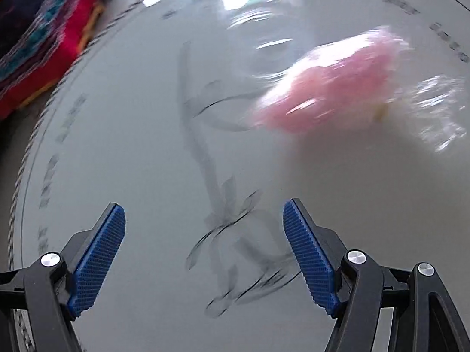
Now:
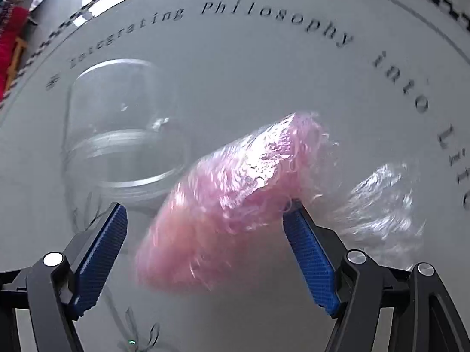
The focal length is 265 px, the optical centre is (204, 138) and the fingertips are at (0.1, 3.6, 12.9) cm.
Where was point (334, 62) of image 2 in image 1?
[402, 22]
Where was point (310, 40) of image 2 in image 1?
[380, 6]
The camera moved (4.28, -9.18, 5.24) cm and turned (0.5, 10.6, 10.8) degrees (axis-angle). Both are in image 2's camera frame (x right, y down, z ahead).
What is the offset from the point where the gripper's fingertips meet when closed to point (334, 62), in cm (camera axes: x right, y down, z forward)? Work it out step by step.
In image 1: (402, 22)
Lens distortion: too large to triangulate
Depth ≈ 17.0 cm
Right of the camera ≈ 9.5 cm
Down from the camera ≈ -5.5 cm
From the fingertips = (right, down, depth) − fingertips = (9.5, -5.5, 17.0) − (0.1, 3.6, 12.9) = (9.4, -9.1, 4.1) cm
Is that point where the fingertips would close? no
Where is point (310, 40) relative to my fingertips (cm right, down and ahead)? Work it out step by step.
In image 1: (380, 6)
Lens distortion: too large to triangulate
Depth ≈ 18.4 cm
Right of the camera ≈ 8.2 cm
Down from the camera ≈ -7.7 cm
From the fingertips = (right, down, depth) − fingertips = (8.2, -7.7, 18.4) − (0.1, 3.6, 12.9) = (8.1, -11.3, 5.5) cm
Is that point where the fingertips would close? no
